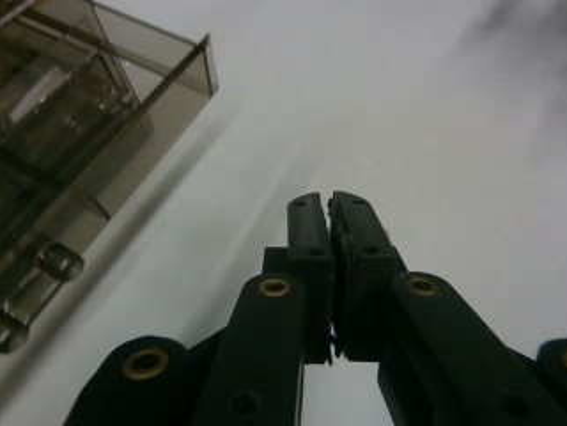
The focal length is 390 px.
* **the spot at (551, 121) minus the spot at (57, 50) depth:** 8.6cm
* **the spot at (458, 80) depth (from camera):** 27.8cm
* **the spot at (514, 295) depth (from camera):** 20.3cm
* **the spot at (66, 114) z distance from camera:** 18.8cm
* **the spot at (254, 171) range from camera:** 24.4cm
* **range to the spot at (261, 251):** 21.8cm
